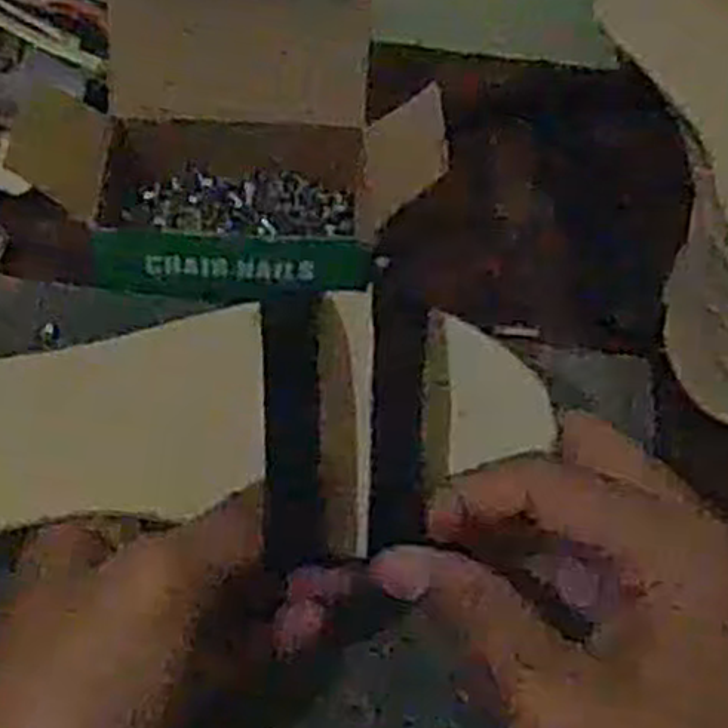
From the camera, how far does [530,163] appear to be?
55.5cm

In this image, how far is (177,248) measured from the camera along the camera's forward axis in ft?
1.572

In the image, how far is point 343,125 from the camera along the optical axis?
1.678 feet

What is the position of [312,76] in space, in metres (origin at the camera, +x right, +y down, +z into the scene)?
(-0.024, -0.133, 0.505)

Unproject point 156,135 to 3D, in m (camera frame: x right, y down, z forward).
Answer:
(-0.096, -0.106, 0.503)

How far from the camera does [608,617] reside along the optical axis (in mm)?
291

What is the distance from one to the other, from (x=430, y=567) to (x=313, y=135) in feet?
0.868

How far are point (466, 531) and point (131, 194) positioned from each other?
0.271 metres

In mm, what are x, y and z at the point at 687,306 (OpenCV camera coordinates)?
(132, -25, 475)

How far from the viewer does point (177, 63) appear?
19.47 inches

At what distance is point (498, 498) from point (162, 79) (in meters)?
0.282

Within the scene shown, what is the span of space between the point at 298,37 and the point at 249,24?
2.3cm

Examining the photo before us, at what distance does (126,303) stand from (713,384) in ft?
0.794

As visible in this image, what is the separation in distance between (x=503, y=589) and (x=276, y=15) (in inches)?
11.73

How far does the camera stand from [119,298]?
46.8 cm

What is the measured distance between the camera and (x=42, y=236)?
482mm

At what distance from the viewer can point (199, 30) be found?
49.1 centimetres

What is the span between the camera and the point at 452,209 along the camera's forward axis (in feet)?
1.841
